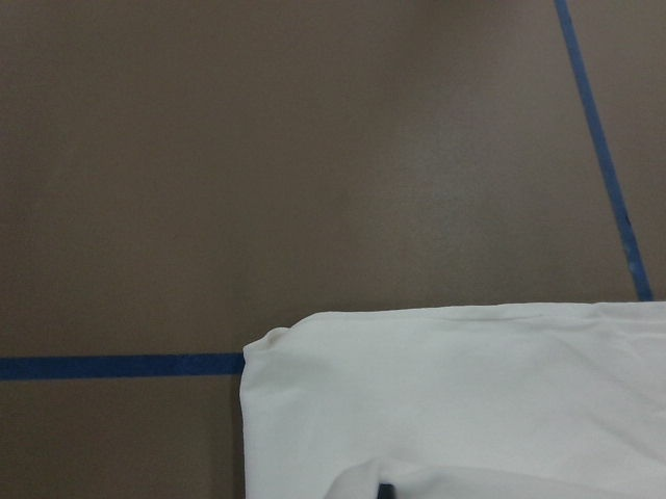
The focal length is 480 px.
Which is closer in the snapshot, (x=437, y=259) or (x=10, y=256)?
(x=10, y=256)

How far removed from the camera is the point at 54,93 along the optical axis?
0.221 meters

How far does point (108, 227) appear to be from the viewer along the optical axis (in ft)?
0.669

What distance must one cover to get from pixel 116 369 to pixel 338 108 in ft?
0.519

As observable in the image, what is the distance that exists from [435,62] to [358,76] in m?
0.048

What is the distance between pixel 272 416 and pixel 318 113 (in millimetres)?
145

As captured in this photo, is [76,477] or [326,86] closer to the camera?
[76,477]

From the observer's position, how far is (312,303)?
21.0cm

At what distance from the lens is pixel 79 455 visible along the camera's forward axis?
175mm

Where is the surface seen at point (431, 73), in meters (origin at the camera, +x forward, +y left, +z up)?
(0.267, -0.054, 0.099)

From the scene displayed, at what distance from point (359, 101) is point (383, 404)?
0.150m

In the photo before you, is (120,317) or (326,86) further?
(326,86)

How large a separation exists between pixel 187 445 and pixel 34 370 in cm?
6.4

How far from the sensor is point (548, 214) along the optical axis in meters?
0.249

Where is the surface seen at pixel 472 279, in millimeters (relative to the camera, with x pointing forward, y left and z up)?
(230, -66, -13)

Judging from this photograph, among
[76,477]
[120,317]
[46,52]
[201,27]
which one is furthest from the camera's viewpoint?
[201,27]

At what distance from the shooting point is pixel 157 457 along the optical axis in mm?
179

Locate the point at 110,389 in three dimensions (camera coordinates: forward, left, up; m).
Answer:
(0.185, 0.085, -0.052)

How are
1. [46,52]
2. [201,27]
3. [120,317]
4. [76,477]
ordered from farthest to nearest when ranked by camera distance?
[201,27], [46,52], [120,317], [76,477]

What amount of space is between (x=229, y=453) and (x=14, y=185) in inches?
5.58

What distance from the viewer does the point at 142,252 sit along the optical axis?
20.3cm

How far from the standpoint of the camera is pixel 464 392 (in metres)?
0.211

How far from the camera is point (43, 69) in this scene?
0.223 metres
